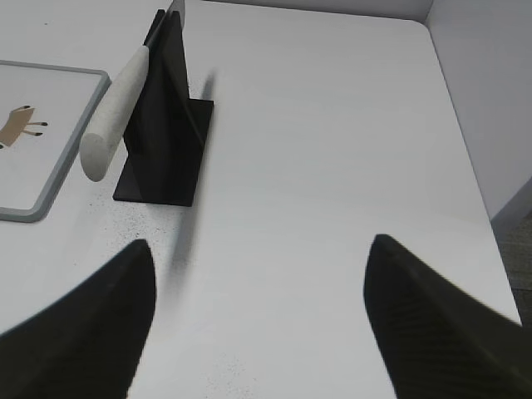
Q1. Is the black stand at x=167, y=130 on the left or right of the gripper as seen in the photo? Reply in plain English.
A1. To line up with the black stand at x=167, y=130, the gripper must shift left.

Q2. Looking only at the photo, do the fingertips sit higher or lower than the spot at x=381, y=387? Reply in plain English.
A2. In the photo, the fingertips appear higher than the spot at x=381, y=387.

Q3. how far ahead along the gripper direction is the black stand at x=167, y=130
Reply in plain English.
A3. The along-axis distance from the fingertips to the black stand at x=167, y=130 works out to 28.8 cm.

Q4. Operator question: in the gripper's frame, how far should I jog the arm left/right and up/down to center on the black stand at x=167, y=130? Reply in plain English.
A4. In the gripper's frame, pointing the fingers straight at the black stand at x=167, y=130 calls for a shift of 8.9 cm to the left and 4.5 cm down.

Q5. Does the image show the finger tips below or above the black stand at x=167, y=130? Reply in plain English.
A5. The finger tips appear below the black stand at x=167, y=130 in the image.

